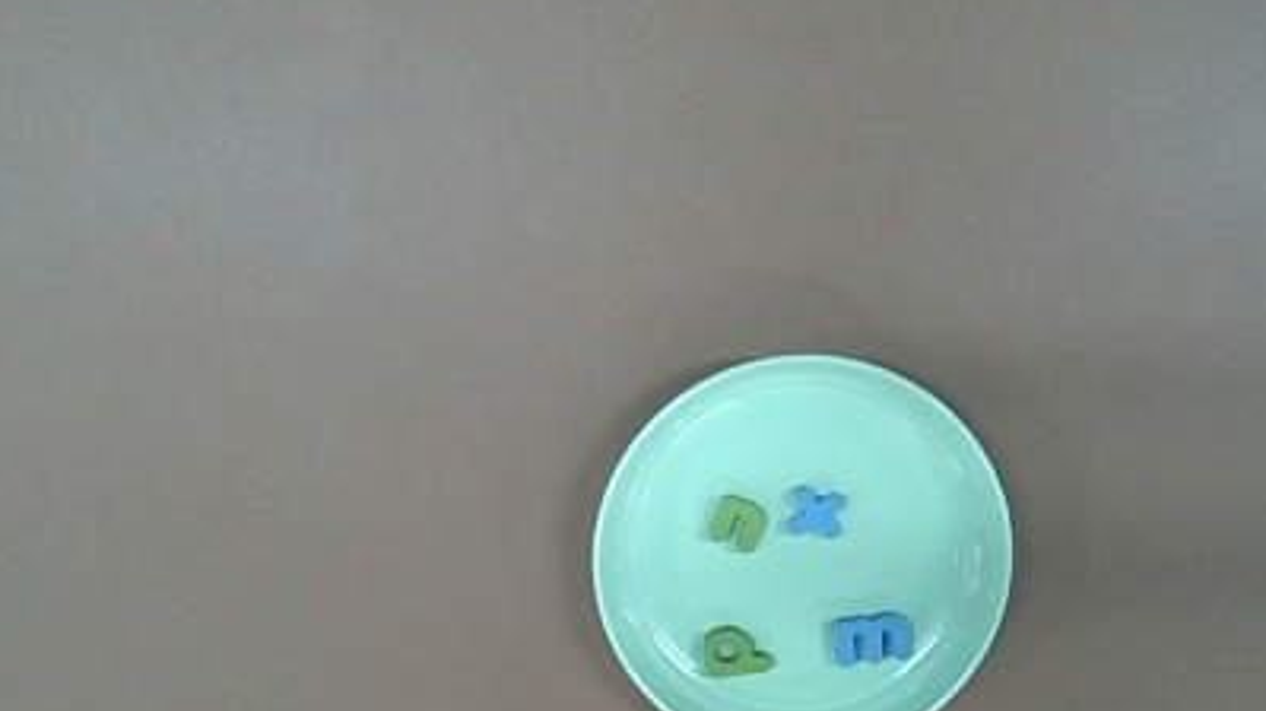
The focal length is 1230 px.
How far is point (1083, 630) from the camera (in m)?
0.621
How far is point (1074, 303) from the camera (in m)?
0.591
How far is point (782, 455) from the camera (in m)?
0.602
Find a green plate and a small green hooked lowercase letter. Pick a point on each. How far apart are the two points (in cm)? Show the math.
Green plate: pixel (801, 534), depth ≈ 60.9 cm
Small green hooked lowercase letter: pixel (737, 518), depth ≈ 60.7 cm
Gap across the image ≈ 3.3 cm
Depth gap = 60.9 − 60.7 = 0.2 cm
Straight-line distance = √(gap across the image² + depth gap²) = √(3.3² + 0.2²) = 3.3 cm
